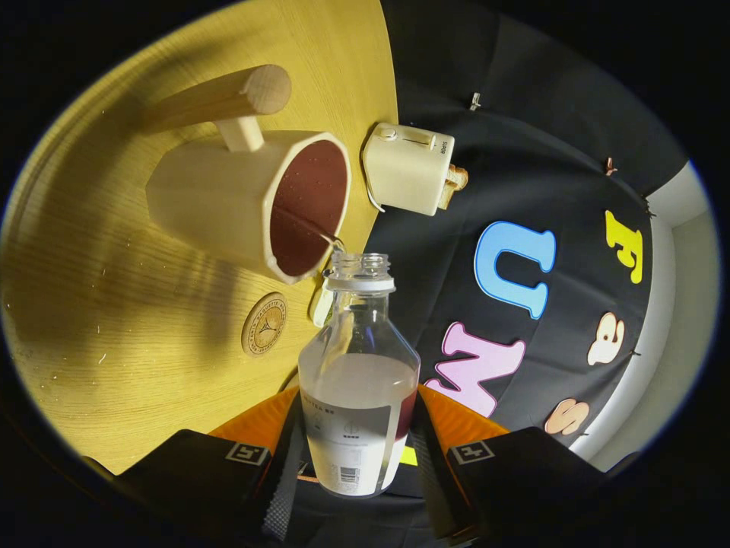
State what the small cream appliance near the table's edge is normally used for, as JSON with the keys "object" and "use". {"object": "toaster", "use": "toasting bread"}
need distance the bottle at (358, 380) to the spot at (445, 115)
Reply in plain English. The bottle at (358, 380) and the spot at (445, 115) sit about 112.2 centimetres from each other.
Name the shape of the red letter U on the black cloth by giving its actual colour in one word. Blue
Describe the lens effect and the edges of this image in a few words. Fisheye distortion with dark, vignetted edges
